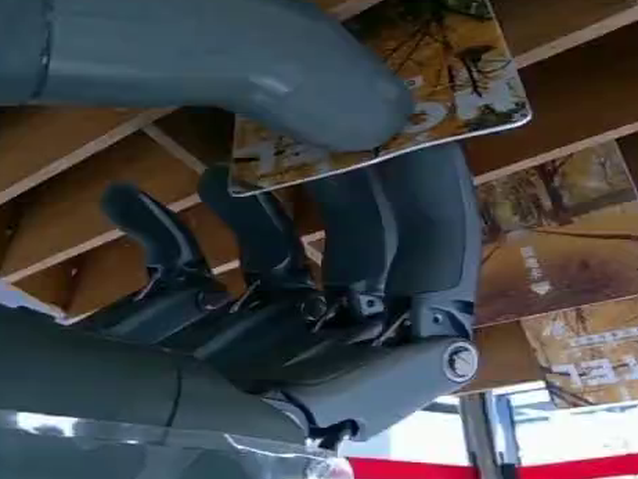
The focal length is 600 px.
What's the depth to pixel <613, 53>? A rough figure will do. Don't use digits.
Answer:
sixteen centimetres
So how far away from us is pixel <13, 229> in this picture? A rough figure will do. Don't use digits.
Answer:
twenty-two centimetres
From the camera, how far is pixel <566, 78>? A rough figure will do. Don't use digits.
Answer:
sixteen centimetres
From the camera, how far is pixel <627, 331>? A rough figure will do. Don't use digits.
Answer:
nineteen centimetres
